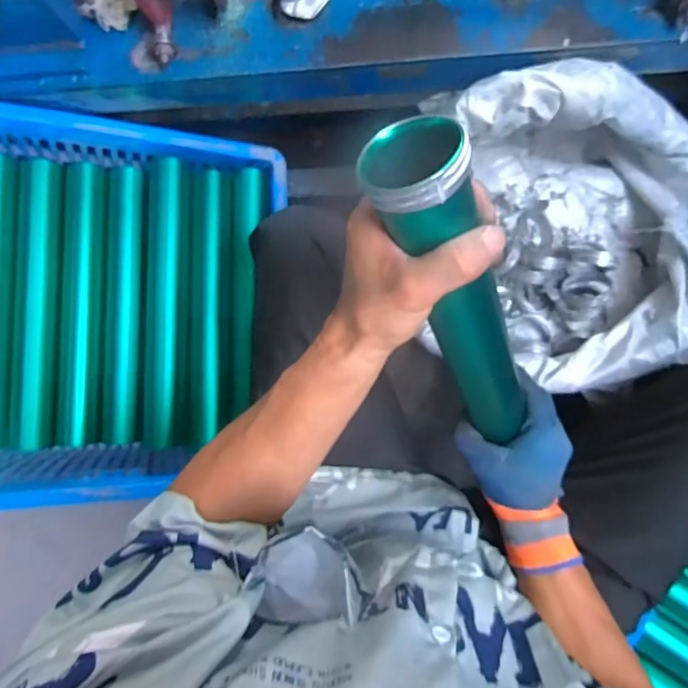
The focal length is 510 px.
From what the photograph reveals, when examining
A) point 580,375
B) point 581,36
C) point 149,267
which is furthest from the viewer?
point 149,267

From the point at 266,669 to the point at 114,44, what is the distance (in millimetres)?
630

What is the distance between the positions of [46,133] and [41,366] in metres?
0.289

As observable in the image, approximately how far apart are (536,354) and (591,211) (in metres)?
0.217

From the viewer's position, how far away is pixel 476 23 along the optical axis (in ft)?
1.690

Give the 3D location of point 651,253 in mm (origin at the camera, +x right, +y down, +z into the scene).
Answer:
(388, -114, 647)

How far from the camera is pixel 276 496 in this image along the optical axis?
1.223 ft

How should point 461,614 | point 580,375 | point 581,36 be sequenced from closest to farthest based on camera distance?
point 461,614
point 581,36
point 580,375

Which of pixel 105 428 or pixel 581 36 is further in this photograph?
pixel 105 428

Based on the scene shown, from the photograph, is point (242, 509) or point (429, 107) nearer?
point (242, 509)

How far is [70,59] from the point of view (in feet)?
1.829

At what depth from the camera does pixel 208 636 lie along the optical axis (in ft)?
0.863

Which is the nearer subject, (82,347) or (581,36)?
(581,36)

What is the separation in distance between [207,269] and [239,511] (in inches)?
15.21

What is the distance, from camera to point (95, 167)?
68.0 centimetres

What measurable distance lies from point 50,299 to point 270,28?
1.371 ft

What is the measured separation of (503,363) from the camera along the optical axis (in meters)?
0.396

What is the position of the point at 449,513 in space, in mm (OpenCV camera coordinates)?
(102, 165, 499)

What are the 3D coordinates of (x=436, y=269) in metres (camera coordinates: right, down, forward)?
(0.049, -0.039, 0.269)

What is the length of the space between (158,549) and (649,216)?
652mm

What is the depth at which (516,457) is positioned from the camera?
459 mm

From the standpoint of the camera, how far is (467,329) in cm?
36.2

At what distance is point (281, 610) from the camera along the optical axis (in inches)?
13.47
